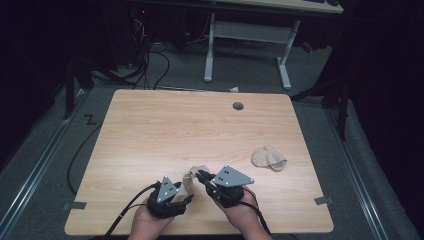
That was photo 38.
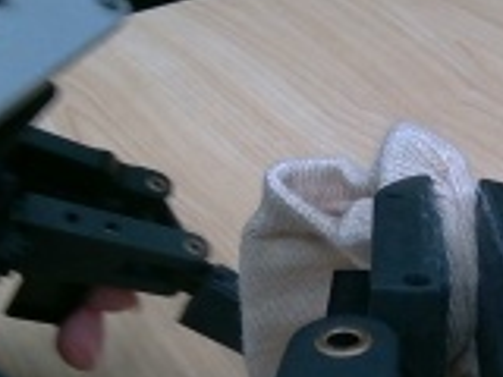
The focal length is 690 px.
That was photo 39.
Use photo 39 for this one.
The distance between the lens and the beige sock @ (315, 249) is 12.1 cm.
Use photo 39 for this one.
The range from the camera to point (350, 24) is 45.5 cm.
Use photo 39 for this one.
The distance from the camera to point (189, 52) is 43.7 cm.
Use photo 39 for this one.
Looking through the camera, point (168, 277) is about 19.3 cm away.
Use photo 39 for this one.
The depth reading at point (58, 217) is 18.0 cm.
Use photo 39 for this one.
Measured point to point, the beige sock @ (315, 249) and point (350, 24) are 35.9 cm apart.
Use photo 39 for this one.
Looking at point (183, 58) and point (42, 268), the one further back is point (183, 58).
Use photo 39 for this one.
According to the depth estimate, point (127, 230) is 18.8 cm from the camera.
